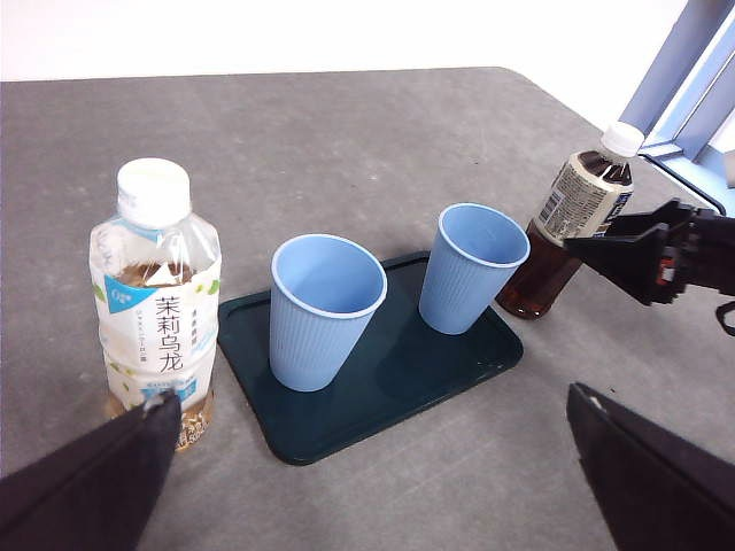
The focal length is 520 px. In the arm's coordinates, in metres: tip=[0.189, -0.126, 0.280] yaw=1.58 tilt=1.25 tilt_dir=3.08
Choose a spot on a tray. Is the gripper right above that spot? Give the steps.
Tray: pixel (404, 367)
Spot straight below the gripper: below the picture
Offset right in the picture: about 0.079 m
Offset up in the picture: about 0.233 m
Picture right, in the arm's axes = (cos(yaw), sin(yaw)) = (cos(1.58), sin(1.58)) = (-0.009, 1.000)
Picture up, in the arm's axes = (-sin(yaw), cos(yaw)) = (-1.000, -0.009)
Move = offset right * picture right + offset up * picture up = 0.079 * (-0.009, 1.000) + 0.233 * (-1.000, -0.009) = (-0.234, 0.077) m
Goal = tip + move = (0.189, -0.126) + (-0.234, 0.077) = (-0.045, -0.049) m
Distance to move = sqrt((-0.234)^2 + 0.077^2) = 0.246 m
Lined up (within 0.02 m)? 0.246 >= 0.02, so no
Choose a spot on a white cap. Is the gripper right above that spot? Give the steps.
White cap: pixel (154, 200)
Spot straight below the gripper: below the picture
Offset right in the picture: about -0.094 m
Offset up in the picture: about 0.128 m
Picture right, in the arm's axes = (cos(yaw), sin(yaw)) = (cos(1.58), sin(1.58)) = (-0.009, 1.000)
Picture up, in the arm's axes = (-sin(yaw), cos(yaw)) = (-1.000, -0.009)
Move = offset right * picture right + offset up * picture up = -0.094 * (-0.009, 1.000) + 0.128 * (-1.000, -0.009) = (-0.127, -0.095) m
Goal = tip + move = (0.189, -0.126) + (-0.127, -0.095) = (0.062, -0.221) m
Distance to move = sqrt((-0.127)^2 + (-0.095)^2) = 0.159 m
Lined up (within 0.02 m)? 0.159 >= 0.02, so no
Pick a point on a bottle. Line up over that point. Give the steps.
Bottle: pixel (154, 255)
Spot straight below the gripper: below the picture
Offset right in the picture: about -0.094 m
Offset up in the picture: about 0.123 m
Picture right, in the arm's axes = (cos(yaw), sin(yaw)) = (cos(1.58), sin(1.58)) = (-0.009, 1.000)
Picture up, in the arm's axes = (-sin(yaw), cos(yaw)) = (-1.000, -0.009)
Move = offset right * picture right + offset up * picture up = -0.094 * (-0.009, 1.000) + 0.123 * (-1.000, -0.009) = (-0.122, -0.095) m
Goal = tip + move = (0.189, -0.126) + (-0.122, -0.095) = (0.067, -0.221) m
Distance to move = sqrt((-0.122)^2 + (-0.095)^2) = 0.155 m
Lined up to begin with (within 0.02 m)? 0.155 >= 0.02, so no
